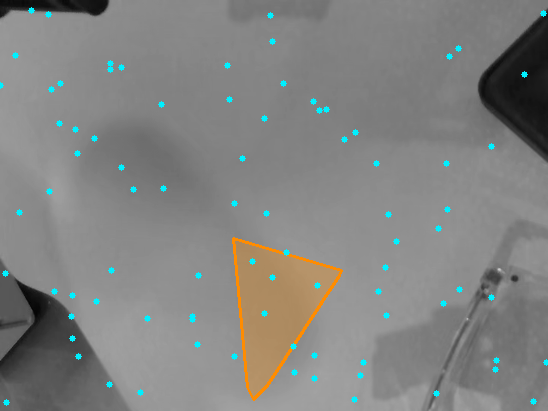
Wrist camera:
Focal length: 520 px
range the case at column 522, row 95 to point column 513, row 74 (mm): 9
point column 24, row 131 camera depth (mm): 341
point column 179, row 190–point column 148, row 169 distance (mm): 25
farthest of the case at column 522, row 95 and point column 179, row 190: point column 179, row 190
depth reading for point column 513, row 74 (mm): 204
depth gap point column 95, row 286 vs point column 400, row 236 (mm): 76
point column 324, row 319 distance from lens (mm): 246
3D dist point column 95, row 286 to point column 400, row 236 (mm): 183
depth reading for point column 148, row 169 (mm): 297
